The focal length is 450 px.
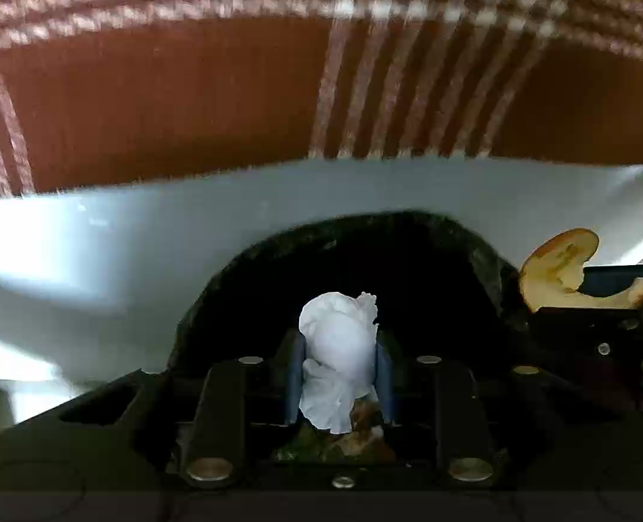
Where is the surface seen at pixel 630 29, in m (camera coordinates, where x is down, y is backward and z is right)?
(-0.095, -0.132, 0.128)

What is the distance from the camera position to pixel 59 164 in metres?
0.17

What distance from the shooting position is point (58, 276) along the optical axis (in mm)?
340

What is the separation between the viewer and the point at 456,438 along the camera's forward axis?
7.0 centimetres

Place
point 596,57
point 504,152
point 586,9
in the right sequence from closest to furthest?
point 586,9
point 596,57
point 504,152

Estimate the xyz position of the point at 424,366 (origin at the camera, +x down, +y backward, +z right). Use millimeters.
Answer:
(25, -101, 24)

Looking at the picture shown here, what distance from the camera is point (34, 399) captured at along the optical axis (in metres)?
0.61

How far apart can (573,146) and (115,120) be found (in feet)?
0.71

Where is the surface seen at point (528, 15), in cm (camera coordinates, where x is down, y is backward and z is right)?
(-9.0, -13.2, 7.6)

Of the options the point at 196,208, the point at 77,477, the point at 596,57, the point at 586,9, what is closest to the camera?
the point at 77,477

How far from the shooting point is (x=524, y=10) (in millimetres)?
131

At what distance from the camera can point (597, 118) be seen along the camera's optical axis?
0.18 metres

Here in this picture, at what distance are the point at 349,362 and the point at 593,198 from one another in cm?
29.2

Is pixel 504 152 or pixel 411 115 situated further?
pixel 504 152

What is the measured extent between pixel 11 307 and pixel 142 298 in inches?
6.31

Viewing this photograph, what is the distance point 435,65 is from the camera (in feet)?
0.51

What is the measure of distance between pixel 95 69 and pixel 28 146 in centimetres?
5.1

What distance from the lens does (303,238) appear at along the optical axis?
301 mm

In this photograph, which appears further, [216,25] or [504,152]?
[504,152]

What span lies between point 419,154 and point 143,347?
1.369ft

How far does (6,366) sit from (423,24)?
27.14 inches

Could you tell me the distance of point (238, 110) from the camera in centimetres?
16.3
